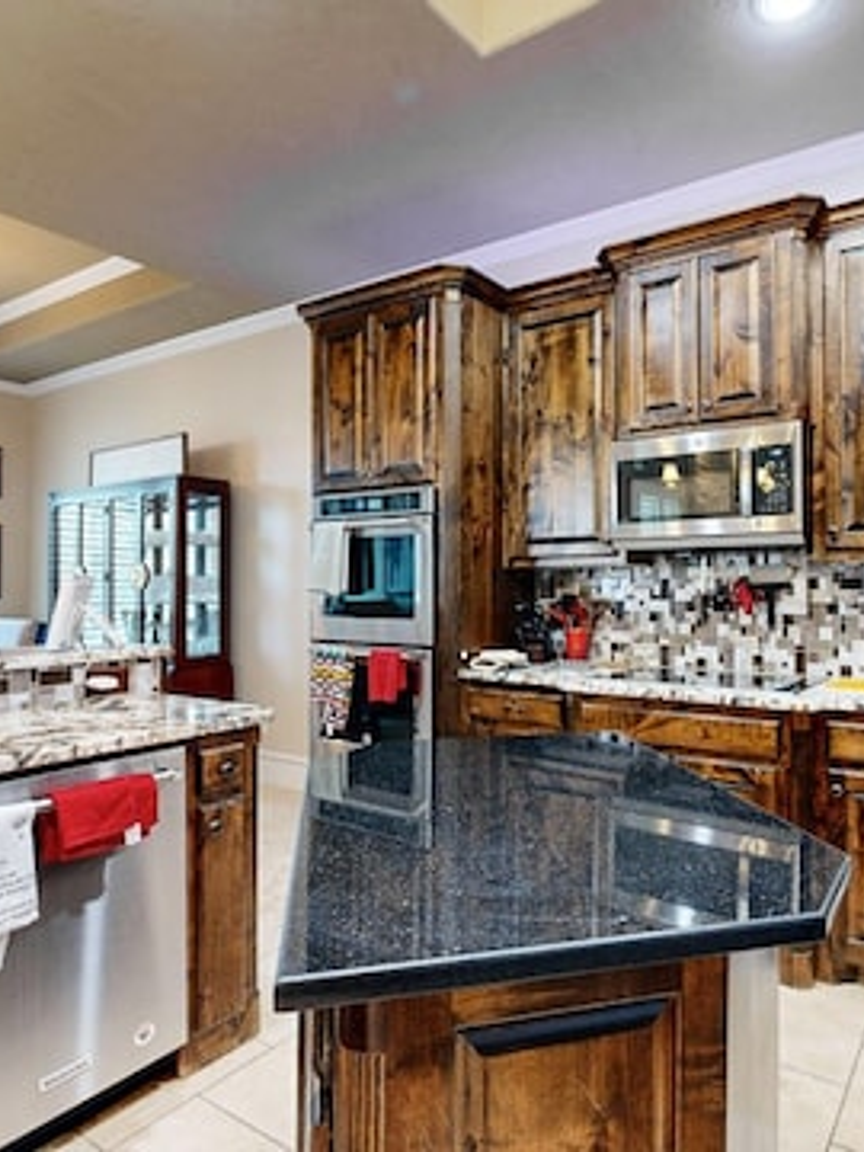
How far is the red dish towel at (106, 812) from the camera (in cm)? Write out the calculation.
Edge pixels: (38, 830), (159, 806)
Real size ≈ 27.8 cm
Size in the image = √((159 - 38)² + (830 - 806)²) = 123 px
Focal length ≈ 810 px
Distance from the camera = focal length · real size / size in the image = 810 · 27.8 / 123 = 183.1 cm
